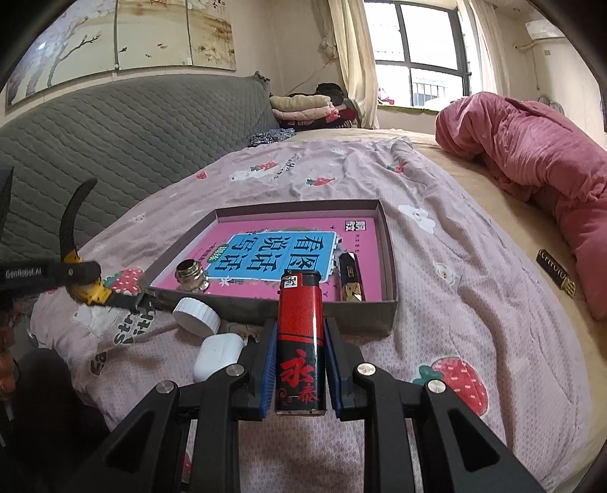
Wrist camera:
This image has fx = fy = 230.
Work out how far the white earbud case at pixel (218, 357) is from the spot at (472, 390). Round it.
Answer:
~0.21 m.
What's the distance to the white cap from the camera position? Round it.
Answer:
~0.20 m.
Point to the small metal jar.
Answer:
(192, 275)
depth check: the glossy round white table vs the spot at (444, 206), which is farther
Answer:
The camera can't see the glossy round white table from here.
